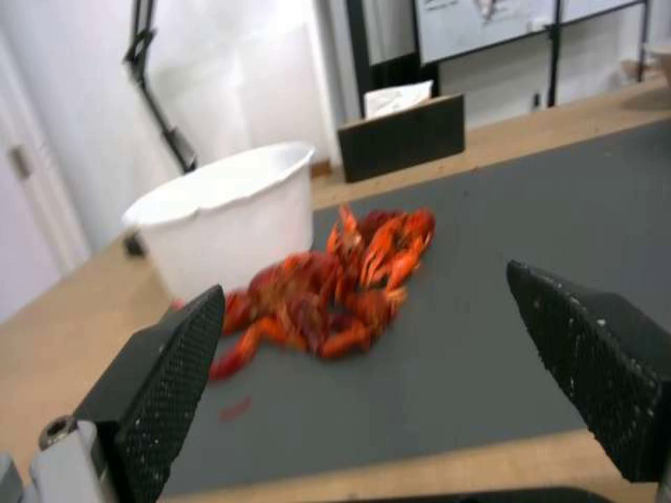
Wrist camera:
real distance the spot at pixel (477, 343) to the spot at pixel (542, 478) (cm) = 8.6
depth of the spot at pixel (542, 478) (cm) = 16.4
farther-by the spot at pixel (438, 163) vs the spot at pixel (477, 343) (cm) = 36.9
